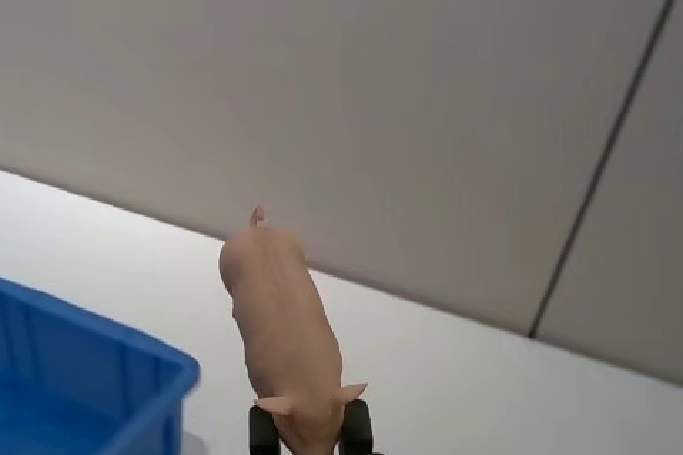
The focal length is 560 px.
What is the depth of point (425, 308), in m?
0.519
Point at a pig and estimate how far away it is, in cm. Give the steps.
Pixel: (293, 360)
Opposite edges: (235, 234), (335, 446)
Size in the image = √((335 - 235)² + (446 - 234)²) = 234 px
Physical size ≈ 7.3 cm
Depth = focal length · physical size / size in the image = 560 · 7.3 / 234 = 17.5 cm
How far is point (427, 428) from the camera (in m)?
0.391
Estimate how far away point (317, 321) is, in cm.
17.4
